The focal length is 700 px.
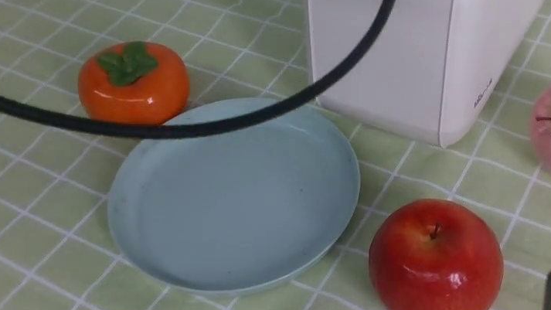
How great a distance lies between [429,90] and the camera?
467 mm

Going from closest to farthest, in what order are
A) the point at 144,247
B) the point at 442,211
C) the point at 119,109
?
1. the point at 442,211
2. the point at 144,247
3. the point at 119,109

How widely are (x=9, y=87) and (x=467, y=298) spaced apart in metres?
0.48

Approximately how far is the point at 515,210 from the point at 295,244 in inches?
6.27

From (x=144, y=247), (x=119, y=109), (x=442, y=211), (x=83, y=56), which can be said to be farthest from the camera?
(x=83, y=56)

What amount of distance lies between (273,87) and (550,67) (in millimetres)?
239

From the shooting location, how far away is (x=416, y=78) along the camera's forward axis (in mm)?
465

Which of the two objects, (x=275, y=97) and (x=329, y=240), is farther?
(x=275, y=97)

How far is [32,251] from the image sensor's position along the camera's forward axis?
0.54 m

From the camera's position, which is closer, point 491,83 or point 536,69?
point 491,83

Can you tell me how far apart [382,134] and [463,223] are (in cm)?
16.9

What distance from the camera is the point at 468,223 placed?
40.6 cm

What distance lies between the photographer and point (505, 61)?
1.771ft

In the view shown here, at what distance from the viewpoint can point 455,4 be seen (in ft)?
1.36

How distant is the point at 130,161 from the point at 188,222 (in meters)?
0.07

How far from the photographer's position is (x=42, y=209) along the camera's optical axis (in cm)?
56.4

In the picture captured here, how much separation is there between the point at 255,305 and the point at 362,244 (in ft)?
0.28

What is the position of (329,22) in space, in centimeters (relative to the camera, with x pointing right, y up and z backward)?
(3.7, 9.0, -47.6)

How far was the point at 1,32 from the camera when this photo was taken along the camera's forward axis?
74.2 cm

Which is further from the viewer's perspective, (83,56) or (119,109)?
(83,56)

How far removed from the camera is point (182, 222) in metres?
0.53

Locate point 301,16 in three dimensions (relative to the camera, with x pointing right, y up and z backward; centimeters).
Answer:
(2.5, 13.5, -68.0)

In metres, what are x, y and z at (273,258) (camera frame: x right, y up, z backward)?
(-0.001, -0.073, -0.495)
